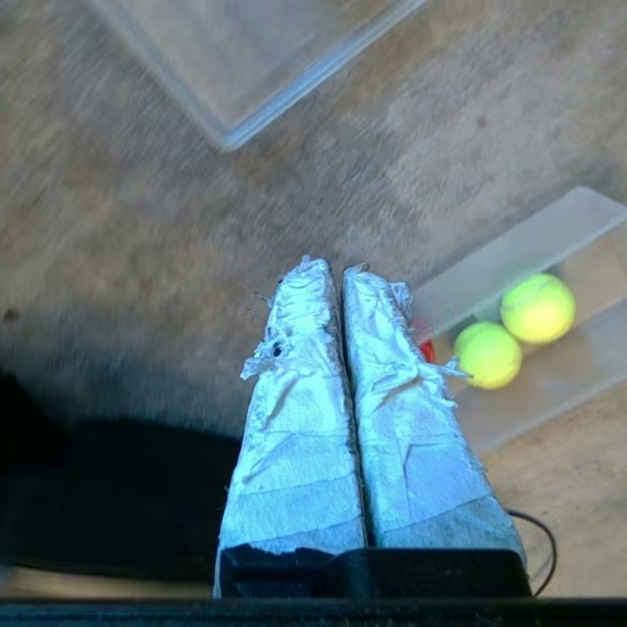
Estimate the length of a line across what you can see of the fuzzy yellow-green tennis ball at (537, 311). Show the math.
True size ≈ 6.3 cm
Edge pixels: (509, 330), (570, 290)
Size in pixels = √((570 − 509)² + (330 − 290)²) = 73 px
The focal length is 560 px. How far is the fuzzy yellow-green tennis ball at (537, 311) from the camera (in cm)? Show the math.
Depth = focal length × true size / size in pixels = 560 × 6.3 / 73 = 48.3 cm
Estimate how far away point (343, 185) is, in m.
0.480
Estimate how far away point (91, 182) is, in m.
0.464
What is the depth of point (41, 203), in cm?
47.1
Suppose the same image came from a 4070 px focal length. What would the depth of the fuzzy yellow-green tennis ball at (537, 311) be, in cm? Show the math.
Depth = focal length × true size / size in pixels = 4070 × 6.3 / 73 = 351.2 cm
